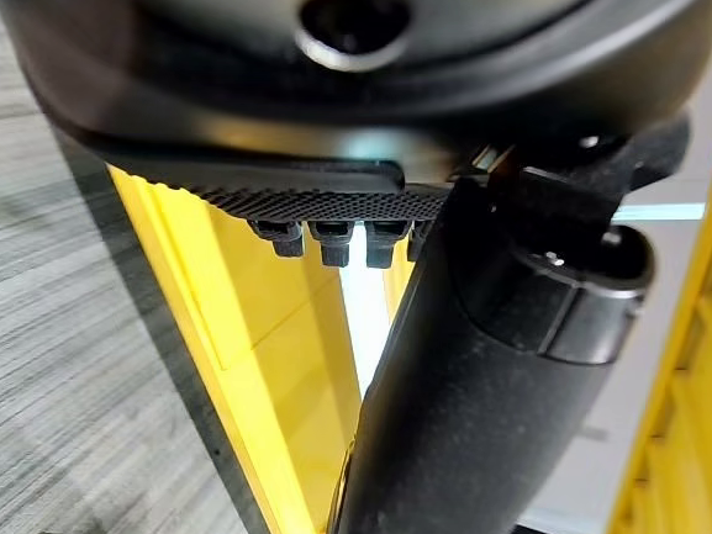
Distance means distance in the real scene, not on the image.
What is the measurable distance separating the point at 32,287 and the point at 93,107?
733 mm

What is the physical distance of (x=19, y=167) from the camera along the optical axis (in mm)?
592

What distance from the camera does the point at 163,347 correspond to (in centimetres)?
81.6

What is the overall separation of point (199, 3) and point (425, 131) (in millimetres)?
29

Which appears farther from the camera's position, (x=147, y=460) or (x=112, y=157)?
(x=147, y=460)

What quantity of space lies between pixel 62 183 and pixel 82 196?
0.112ft

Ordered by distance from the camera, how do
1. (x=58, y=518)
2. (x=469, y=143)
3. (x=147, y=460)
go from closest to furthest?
(x=469, y=143) → (x=58, y=518) → (x=147, y=460)

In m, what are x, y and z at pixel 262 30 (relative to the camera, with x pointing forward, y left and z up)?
(0.044, 0.011, 0.027)

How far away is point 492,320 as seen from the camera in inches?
2.04

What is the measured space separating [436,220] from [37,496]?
869 mm

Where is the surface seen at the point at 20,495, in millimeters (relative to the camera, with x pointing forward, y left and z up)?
(593, 540, -367)

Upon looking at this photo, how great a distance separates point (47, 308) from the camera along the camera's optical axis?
624 mm

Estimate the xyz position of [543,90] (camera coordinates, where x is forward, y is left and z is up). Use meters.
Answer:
(0.045, -0.022, 0.021)

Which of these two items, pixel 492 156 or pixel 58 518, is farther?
pixel 58 518

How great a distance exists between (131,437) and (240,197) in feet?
2.867

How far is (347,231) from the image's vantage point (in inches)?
6.26

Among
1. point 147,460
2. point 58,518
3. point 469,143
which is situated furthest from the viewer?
point 147,460

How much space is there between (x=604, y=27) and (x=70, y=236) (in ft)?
2.619

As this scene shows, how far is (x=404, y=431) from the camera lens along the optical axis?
0.208 ft

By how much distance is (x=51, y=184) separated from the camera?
2.064ft

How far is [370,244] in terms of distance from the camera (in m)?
0.159

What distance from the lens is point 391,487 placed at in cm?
6.8
